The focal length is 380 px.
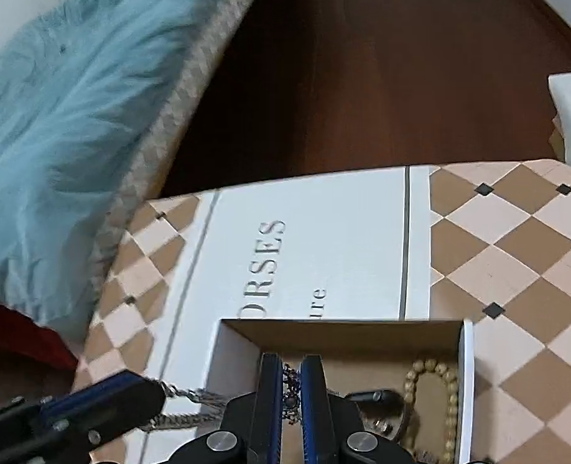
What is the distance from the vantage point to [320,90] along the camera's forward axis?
127.9 centimetres

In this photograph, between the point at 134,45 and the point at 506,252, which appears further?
the point at 134,45

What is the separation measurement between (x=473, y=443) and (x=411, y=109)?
3.362 feet

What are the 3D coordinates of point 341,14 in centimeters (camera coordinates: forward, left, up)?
(159.2, -25.5, 103.2)

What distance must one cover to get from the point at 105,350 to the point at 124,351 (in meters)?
0.034

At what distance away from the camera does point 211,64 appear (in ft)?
2.765

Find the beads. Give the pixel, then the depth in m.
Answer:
(430, 392), 0.251 m

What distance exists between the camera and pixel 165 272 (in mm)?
427

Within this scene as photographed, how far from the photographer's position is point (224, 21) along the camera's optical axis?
94.1cm

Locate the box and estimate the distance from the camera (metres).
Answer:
(337, 333), 0.258 metres

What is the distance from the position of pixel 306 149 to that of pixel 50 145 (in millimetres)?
781

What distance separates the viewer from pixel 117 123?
56.2 cm

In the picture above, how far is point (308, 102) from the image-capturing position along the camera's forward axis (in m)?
1.264

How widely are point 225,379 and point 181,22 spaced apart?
30.26 inches

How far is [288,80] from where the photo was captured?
4.569ft

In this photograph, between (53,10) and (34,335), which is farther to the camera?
(53,10)

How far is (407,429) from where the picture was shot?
0.241 metres

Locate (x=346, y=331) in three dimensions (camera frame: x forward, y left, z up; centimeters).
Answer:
(25.2, -4.1, -6.7)

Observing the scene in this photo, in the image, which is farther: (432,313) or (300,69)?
(300,69)
